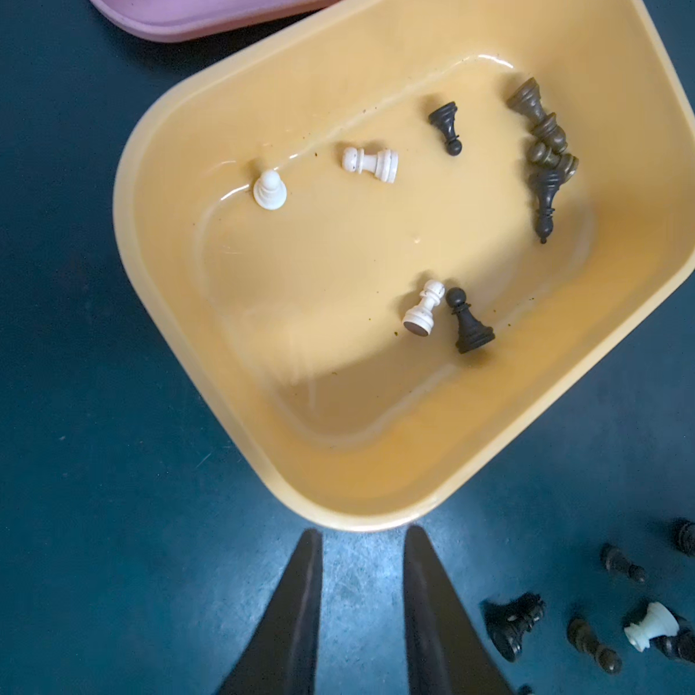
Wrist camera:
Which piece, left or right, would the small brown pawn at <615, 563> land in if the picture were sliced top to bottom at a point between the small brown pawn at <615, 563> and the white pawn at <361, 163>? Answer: right
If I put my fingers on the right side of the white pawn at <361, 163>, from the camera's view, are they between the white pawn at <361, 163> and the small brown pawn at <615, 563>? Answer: yes
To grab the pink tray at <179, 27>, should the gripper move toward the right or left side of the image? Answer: left
